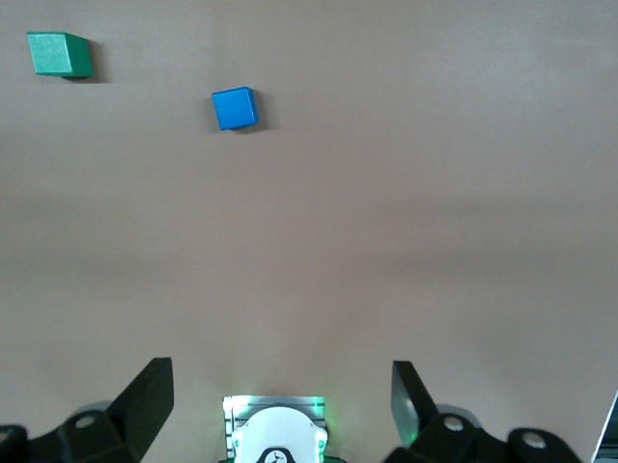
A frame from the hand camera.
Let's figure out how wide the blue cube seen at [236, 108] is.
5.3 cm

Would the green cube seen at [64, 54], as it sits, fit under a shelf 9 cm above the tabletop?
yes

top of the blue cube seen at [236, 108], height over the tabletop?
4.8 cm

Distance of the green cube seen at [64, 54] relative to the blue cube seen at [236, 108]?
22.8 cm

